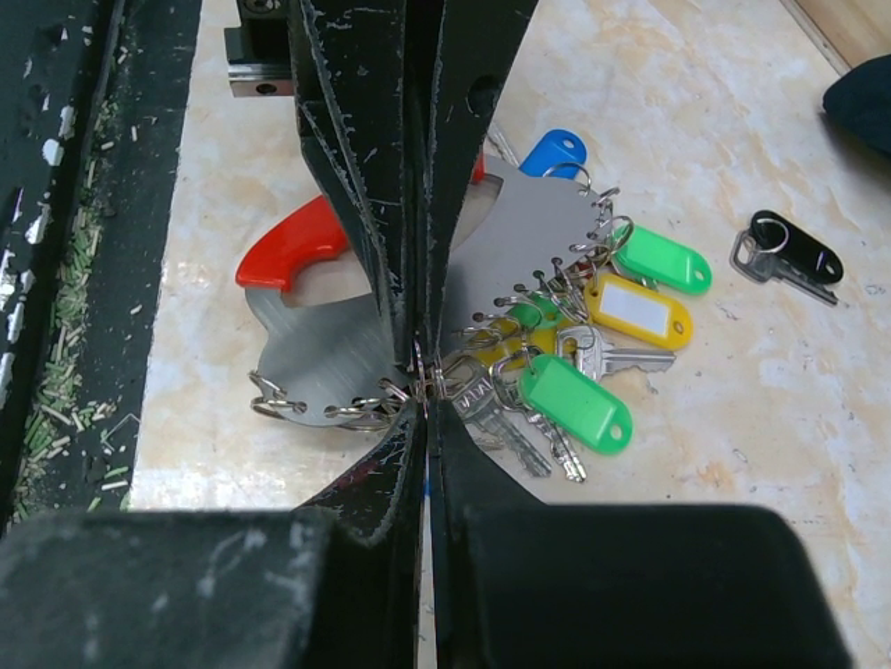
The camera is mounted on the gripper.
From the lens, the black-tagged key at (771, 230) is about 24.7 centimeters away.
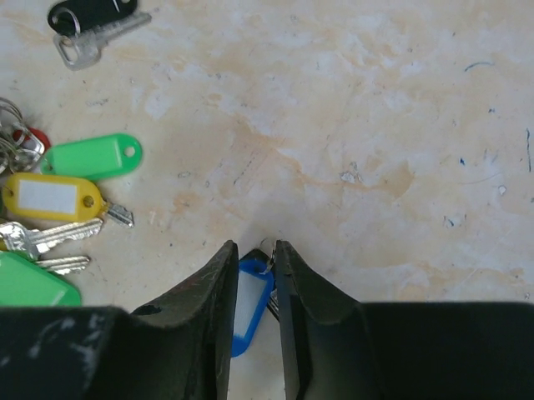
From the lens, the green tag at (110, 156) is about 16.6 centimeters away.
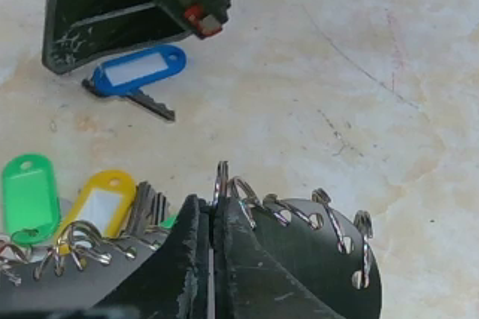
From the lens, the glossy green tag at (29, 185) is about 24.9 centimeters away.
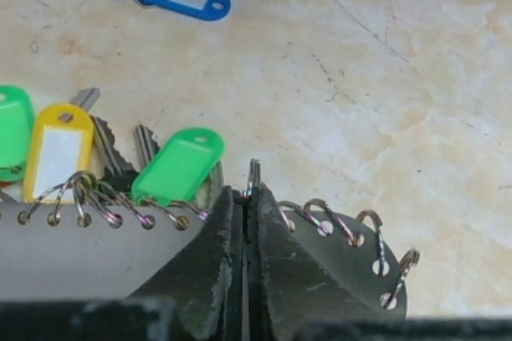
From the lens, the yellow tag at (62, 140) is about 21.7 centimeters away.
